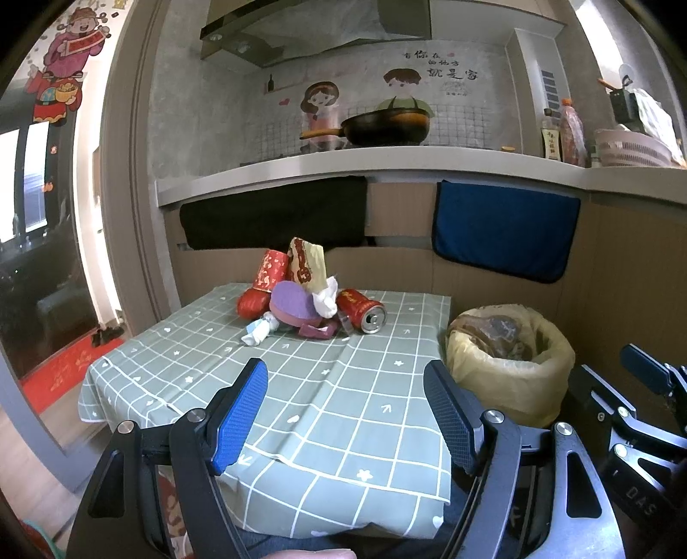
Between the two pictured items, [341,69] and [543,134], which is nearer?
[543,134]

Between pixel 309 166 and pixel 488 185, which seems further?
pixel 309 166

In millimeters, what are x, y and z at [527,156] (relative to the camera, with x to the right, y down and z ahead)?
(400, -293, 421)

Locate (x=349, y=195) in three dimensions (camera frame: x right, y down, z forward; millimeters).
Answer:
(11, -226, 598)

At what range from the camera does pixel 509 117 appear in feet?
2.62

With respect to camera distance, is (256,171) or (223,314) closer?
(223,314)

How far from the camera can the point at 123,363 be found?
0.34 metres

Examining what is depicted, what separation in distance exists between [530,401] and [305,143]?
1293 millimetres

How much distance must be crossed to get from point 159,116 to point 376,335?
43.82 inches

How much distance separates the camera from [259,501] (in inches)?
6.70

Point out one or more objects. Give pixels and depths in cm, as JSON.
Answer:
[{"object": "checked-cloth desk", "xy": [301, 387], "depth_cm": 33.5}, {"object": "wok", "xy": [387, 125], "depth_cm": 68.4}]

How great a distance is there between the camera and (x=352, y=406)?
0.30 m

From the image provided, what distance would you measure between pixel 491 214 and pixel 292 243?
446mm

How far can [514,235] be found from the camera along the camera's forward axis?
512 mm

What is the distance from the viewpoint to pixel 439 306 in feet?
1.88

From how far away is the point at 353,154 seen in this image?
545 mm

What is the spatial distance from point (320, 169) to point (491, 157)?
0.39 m

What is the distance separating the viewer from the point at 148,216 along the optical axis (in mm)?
751
